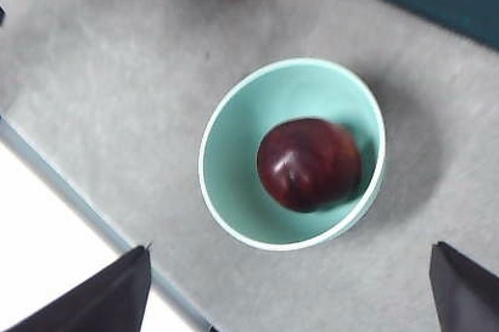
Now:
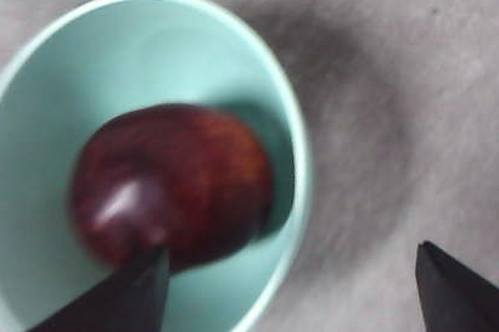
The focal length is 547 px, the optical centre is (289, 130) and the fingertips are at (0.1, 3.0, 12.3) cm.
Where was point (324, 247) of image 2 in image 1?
[390, 206]
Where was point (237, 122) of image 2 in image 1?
[344, 129]
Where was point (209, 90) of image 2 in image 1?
[324, 117]
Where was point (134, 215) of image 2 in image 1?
[294, 166]
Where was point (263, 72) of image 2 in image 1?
[360, 104]
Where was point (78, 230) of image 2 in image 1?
[261, 176]
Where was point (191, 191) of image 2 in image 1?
[323, 156]
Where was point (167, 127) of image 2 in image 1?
[311, 125]
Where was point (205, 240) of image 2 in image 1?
[328, 181]
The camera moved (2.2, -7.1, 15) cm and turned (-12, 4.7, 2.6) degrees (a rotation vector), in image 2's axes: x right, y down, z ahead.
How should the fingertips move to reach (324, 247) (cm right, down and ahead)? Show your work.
In image 1: (390, 206)
Lens distortion: small
With the camera's turn undone = (390, 206) rotated by (12, -4.7, -2.6) degrees = (344, 87)
Parallax in y = 87 - 247 = -160 px
Pixels from centre = 87 - 130 = -43 px
Depth = (focal length * move down - pixels from centre * move ahead) / parallax = (547 * (-7.1) - (-43) * 15) / (-160) = (-3883.7 - (-645)) / (-160) = -3238.7 / (-160) = 20.2 cm
Right of the camera = (x - centre x) * depth / focal length = (324 - 289) * 20.2 / 547 = 1.3 cm
Down from the camera = (y - centre y) * depth / focal length = (247 - 130) * 20.2 / 547 = 4.3 cm
Offset = (right, down, depth) - fingertips = (1.3, 4.3, 20.2) - (0.1, 3.0, 12.3) = (1.2, 1.3, 7.9) cm
Between the fingers? no
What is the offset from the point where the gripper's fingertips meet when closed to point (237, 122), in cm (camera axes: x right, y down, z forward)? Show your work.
In image 1: (344, 129)
Lens distortion: small
With the camera's turn undone = (344, 129) rotated by (12, -4.7, -2.6) degrees = (297, 11)
Parallax in y = 11 - 122 = -111 px
Pixels from centre = 11 - 130 = -119 px
Depth = (focal length * move down - pixels from centre * move ahead) / parallax = (547 * (-7.1) - (-119) * 15) / (-111) = (-3883.7 - (-1785)) / (-111) = -2098.7 / (-111) = 18.9 cm
Right of the camera = (x - centre x) * depth / focal length = (237 - 289) * 18.9 / 547 = -1.8 cm
Down from the camera = (y - centre y) * depth / focal length = (122 - 130) * 18.9 / 547 = -0.3 cm
Offset = (right, down, depth) - fingertips = (-1.8, -0.3, 18.9) - (0.1, 3.0, 12.3) = (-1.9, -3.3, 6.6) cm
Between the fingers? no
